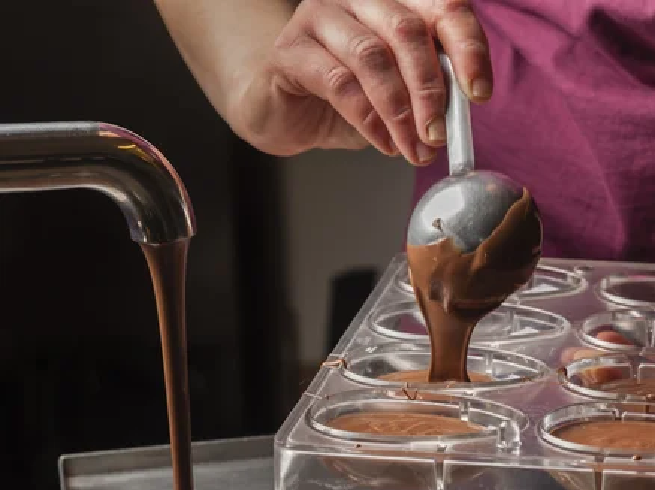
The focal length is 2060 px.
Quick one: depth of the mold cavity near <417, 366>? Close to 79.1 cm.
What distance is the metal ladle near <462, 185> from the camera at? Close to 77.1 cm.
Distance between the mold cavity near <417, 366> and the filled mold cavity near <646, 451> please Close to 13.9 cm.
